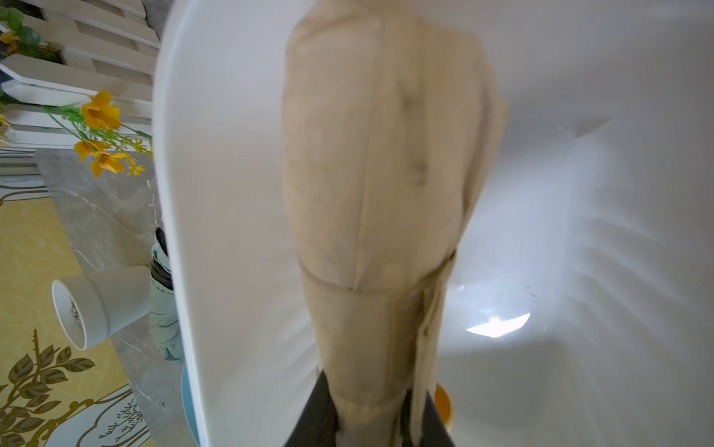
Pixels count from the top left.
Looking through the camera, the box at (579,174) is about 14.0 cm away.
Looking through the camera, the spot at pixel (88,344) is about 32.1 cm away.
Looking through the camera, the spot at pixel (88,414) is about 50.3 cm away.
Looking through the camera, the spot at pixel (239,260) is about 10.1 cm away.
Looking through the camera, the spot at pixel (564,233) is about 14.7 cm away.
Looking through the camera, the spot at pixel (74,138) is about 23.9 cm away.
